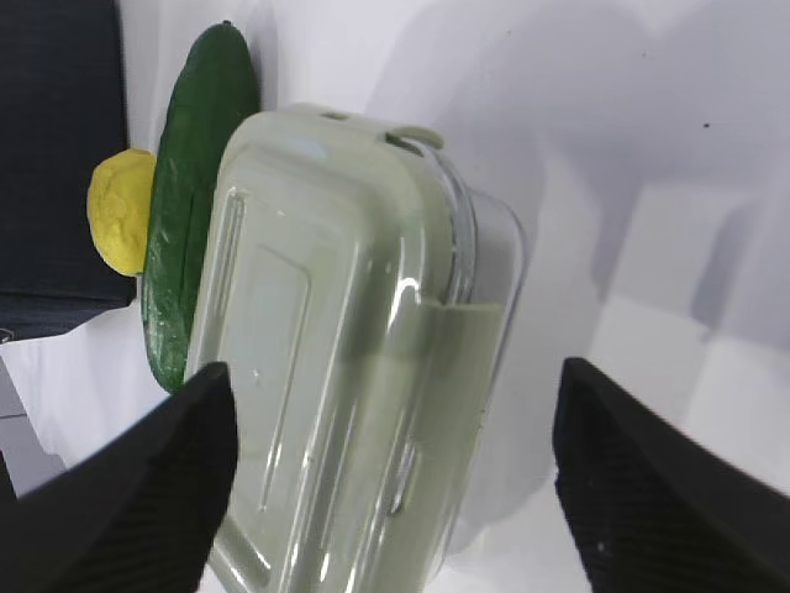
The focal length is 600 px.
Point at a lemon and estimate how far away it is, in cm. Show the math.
Location: (121, 210)
Edge pixels: (111, 268), (125, 151)
Size in pixels = √((125 − 111)² + (268 − 151)²) = 118 px
Physical size ≈ 6.4 cm
Depth = focal length × physical size ÷ size in pixels = 600 × 6.4 ÷ 118 = 32.5 cm
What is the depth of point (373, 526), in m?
0.146
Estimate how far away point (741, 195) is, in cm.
13.6
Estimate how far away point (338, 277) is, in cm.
14.4
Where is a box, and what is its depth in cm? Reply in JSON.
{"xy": [358, 346], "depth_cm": 14.1}
